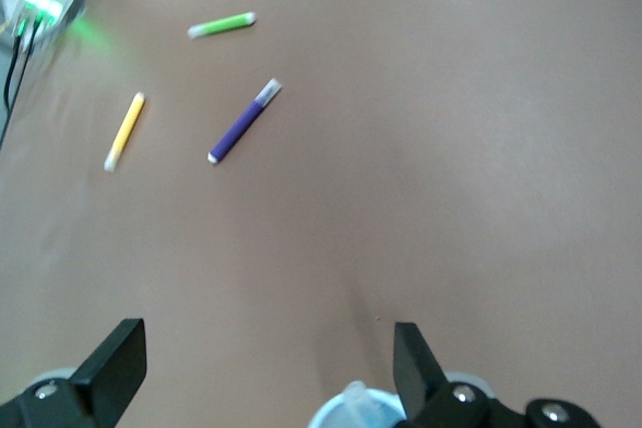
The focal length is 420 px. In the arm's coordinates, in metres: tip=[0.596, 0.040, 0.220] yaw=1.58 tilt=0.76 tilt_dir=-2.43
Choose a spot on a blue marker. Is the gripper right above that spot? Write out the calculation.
Blue marker: pixel (251, 113)
Where the gripper would land: (431, 350)
Offset right in the picture ≈ -0.187 m
Offset up in the picture ≈ 0.287 m
Picture right, in the arm's axes = (cos(yaw), sin(yaw)) = (cos(1.58), sin(1.58)) = (-0.009, 1.000)
Picture up, in the arm's axes = (-sin(yaw), cos(yaw)) = (-1.000, -0.009)
Move = offset right × picture right + offset up × picture up = -0.187 × (-0.009, 1.000) + 0.287 × (-1.000, -0.009) = (-0.285, -0.190) m
New position = tip + move = (0.596, 0.040) + (-0.285, -0.190) = (0.311, -0.150) m
Distance to move = √((-0.285)² + (-0.190)²) = 0.343 m
Lined up (within 0.02 m)? 0.343 ≥ 0.02, so no
